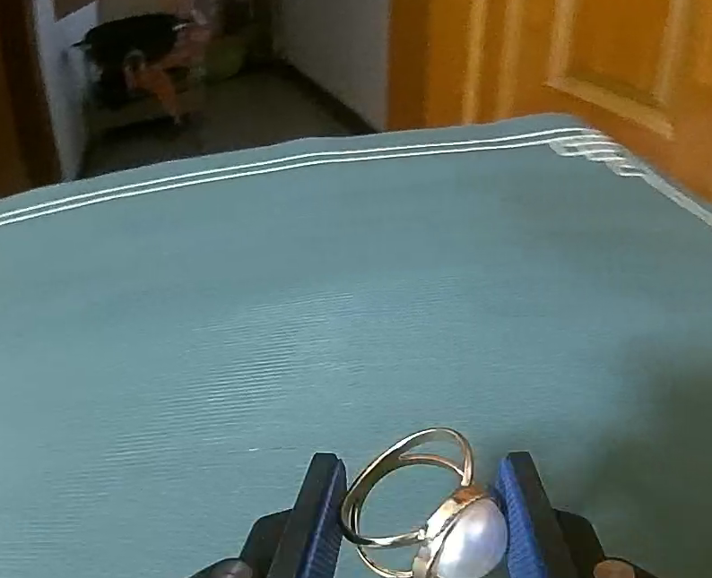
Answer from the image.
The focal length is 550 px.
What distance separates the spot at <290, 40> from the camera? 3553mm
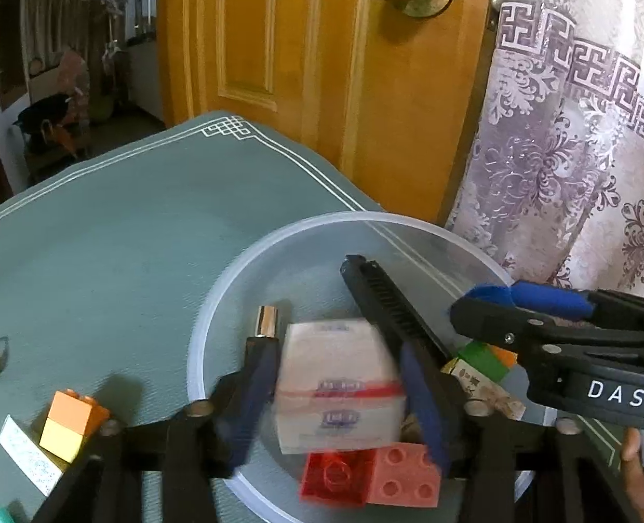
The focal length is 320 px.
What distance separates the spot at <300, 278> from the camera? 230mm
